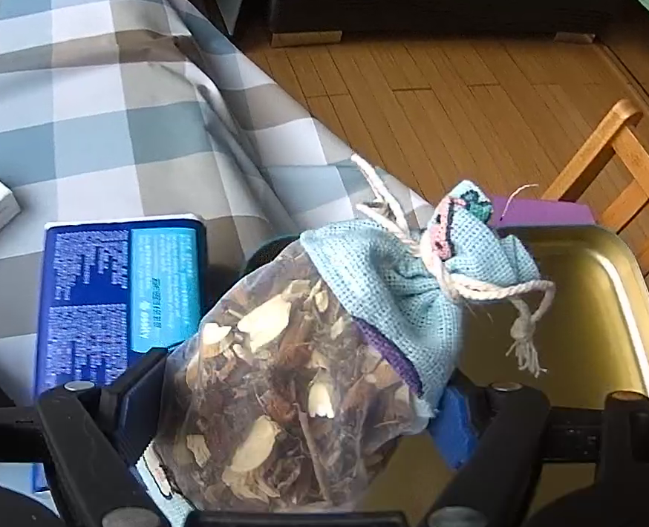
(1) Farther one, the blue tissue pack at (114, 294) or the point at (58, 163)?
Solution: The point at (58, 163)
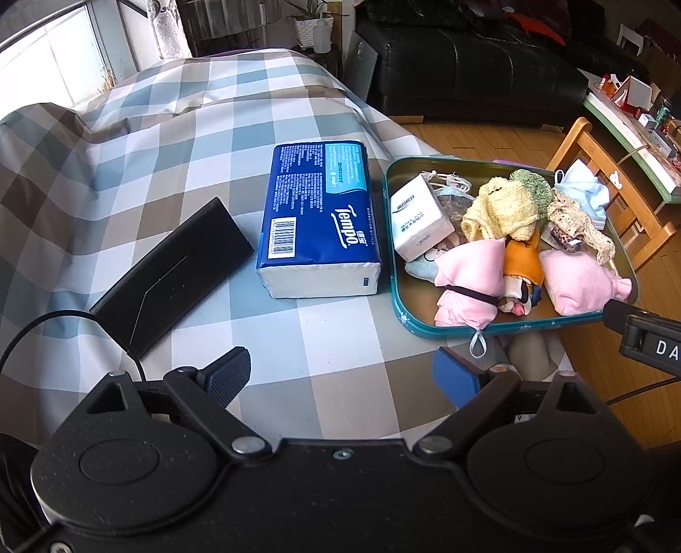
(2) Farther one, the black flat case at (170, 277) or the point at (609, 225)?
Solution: The point at (609, 225)
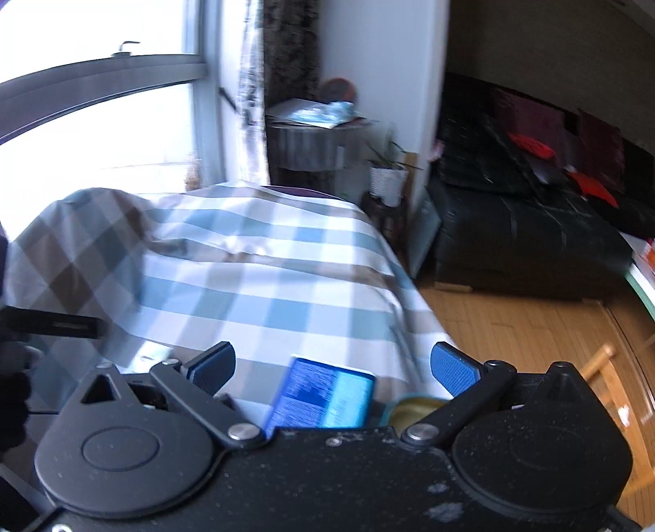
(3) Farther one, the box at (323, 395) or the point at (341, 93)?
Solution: The point at (341, 93)
